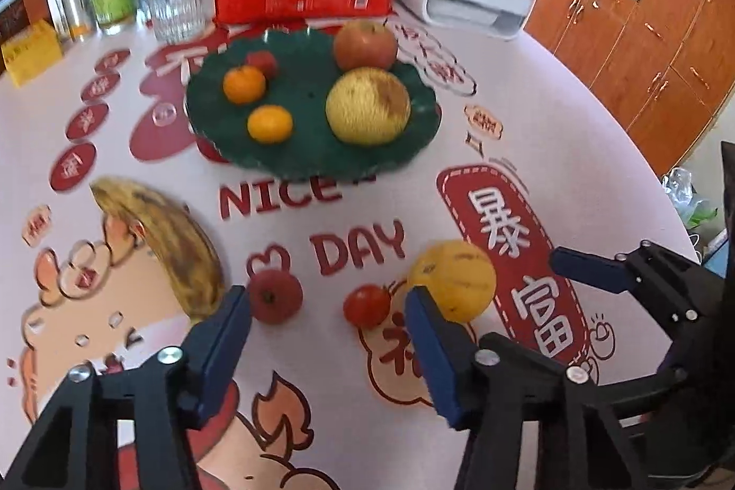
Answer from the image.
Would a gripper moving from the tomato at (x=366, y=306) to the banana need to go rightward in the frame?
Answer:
no
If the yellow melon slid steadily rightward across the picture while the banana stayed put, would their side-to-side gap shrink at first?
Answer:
no
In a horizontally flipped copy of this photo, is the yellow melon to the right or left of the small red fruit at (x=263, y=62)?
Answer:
left
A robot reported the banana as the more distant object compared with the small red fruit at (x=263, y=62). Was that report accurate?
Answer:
no
